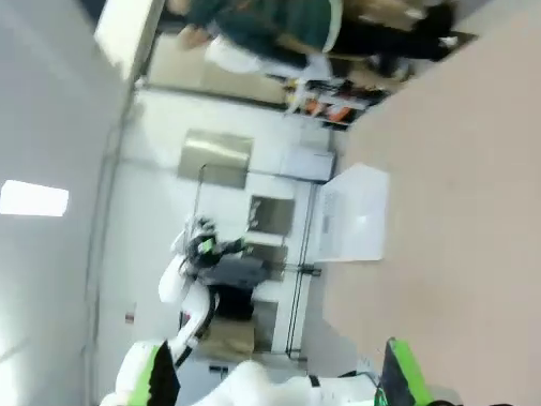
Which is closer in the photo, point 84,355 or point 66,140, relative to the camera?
point 66,140

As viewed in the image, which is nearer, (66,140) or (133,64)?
(66,140)

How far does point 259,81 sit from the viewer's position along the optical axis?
14.186 ft

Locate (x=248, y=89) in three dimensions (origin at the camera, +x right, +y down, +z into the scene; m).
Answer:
(-0.256, -1.297, 4.308)

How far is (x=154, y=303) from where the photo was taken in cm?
402.9

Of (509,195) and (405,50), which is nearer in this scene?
(509,195)

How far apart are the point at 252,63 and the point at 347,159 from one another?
1279 millimetres

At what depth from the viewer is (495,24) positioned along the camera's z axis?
62.55 inches

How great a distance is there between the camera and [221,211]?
4156 millimetres

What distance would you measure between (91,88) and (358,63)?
2161mm

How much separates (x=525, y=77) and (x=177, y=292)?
95.3cm

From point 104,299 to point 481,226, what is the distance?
167.22 inches

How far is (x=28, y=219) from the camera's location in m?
2.32

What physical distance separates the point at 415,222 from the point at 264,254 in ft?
11.76

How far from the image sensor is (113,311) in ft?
13.11

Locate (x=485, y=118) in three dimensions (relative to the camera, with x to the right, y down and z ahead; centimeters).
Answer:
(31.3, -12.8, 49.9)

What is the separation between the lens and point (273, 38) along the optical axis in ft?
6.13

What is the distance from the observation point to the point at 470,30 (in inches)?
71.67

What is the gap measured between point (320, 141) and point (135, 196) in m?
2.13

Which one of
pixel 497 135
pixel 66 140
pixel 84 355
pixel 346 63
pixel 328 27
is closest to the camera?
pixel 497 135

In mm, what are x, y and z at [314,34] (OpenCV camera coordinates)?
(218, -849, 1827)

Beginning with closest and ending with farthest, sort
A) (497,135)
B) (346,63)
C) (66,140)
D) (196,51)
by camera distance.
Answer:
(497,135), (346,63), (66,140), (196,51)

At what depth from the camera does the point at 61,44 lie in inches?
87.40
